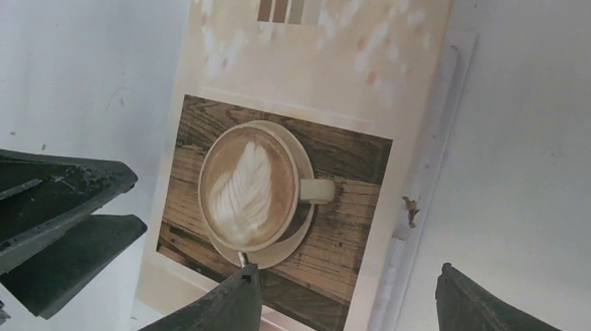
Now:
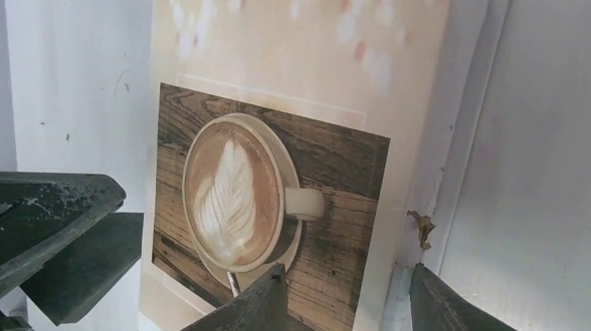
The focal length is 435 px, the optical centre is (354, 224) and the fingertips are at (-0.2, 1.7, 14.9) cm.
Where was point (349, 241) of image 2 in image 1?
[355, 218]
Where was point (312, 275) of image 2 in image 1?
[320, 248]
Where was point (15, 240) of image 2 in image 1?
[45, 208]
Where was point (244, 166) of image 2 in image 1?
[263, 162]
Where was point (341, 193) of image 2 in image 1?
[350, 181]
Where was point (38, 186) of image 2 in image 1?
[64, 167]
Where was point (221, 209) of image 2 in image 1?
[237, 199]
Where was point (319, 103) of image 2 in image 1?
[335, 114]
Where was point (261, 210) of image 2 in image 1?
[277, 198]
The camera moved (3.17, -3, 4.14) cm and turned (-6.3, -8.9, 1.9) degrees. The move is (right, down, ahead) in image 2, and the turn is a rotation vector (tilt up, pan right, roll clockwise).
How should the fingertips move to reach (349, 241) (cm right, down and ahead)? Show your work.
In image 1: (355, 218)
Lens distortion: small
Without the rotation = (355, 218) rotated by (6.3, 8.9, -1.9) degrees = (422, 168)
Parallax in x = 422 - 349 = 73 px
Pixels from centre = 422 - 354 = 68 px
Depth = (focal length * move right - pixels from centre * move ahead) / parallax = (435 * 3.17 - 68 * 4.14) / 73 = (1378.95 - 281.52) / 73 = 1097.43 / 73 = 15.0 cm
Right of the camera = (x - centre x) * depth / focal length = (349 - 354) * 15.0 / 435 = -0.2 cm
Down from the camera = (y - centre y) * depth / focal length = (241 - 224) * 15.0 / 435 = 0.6 cm
Offset = (right, down, depth) - fingertips = (-0.2, 0.6, 15.0) - (-0.2, 1.7, 14.9) = (0.0, -1.1, 0.1) cm
Between the fingers? maybe
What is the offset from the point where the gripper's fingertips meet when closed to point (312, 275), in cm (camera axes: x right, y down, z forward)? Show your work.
In image 1: (320, 248)
Lens distortion: small
Without the rotation = (320, 248) rotated by (6.3, 8.9, -1.9) degrees = (388, 200)
Parallax in x = 388 - 312 = 76 px
Pixels from centre = 388 - 354 = 34 px
Depth = (focal length * move right - pixels from centre * move ahead) / parallax = (435 * 3.17 - 34 * 4.14) / 76 = (1378.95 - 140.76) / 76 = 1238.19 / 76 = 16.3 cm
Right of the camera = (x - centre x) * depth / focal length = (312 - 354) * 16.3 / 435 = -1.6 cm
Down from the camera = (y - centre y) * depth / focal length = (275 - 224) * 16.3 / 435 = 1.9 cm
Offset = (right, down, depth) - fingertips = (-1.6, 1.9, 16.3) - (-0.2, 1.7, 14.9) = (-1.4, 0.2, 1.4) cm
Between the fingers? maybe
